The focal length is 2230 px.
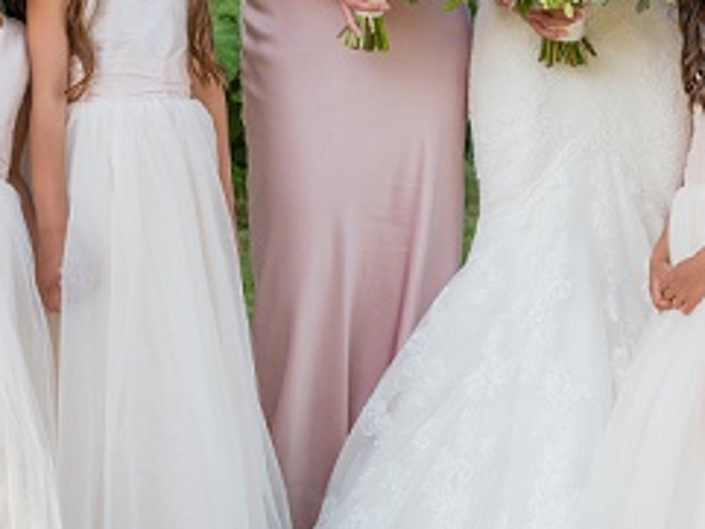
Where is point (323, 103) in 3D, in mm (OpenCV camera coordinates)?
(-79, -436, 6069)

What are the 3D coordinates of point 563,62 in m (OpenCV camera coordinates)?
(0.54, -0.52, 5.72)

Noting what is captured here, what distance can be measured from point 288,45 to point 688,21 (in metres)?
1.14

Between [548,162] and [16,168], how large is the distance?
1.34 m

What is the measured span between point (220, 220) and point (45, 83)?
554 millimetres

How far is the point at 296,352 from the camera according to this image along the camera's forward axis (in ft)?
20.0

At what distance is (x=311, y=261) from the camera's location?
609 centimetres

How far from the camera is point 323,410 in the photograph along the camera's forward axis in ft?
20.1

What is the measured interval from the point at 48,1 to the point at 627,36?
1.47m

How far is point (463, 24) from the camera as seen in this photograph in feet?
20.2

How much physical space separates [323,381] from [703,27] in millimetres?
1436

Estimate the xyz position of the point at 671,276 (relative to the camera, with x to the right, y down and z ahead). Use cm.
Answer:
(78, 3, 542)

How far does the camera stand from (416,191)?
611 cm

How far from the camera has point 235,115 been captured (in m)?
13.4

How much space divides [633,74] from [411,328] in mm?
966

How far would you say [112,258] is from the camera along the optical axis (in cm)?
543

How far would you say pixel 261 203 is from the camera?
20.3ft

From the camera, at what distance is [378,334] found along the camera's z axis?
616cm
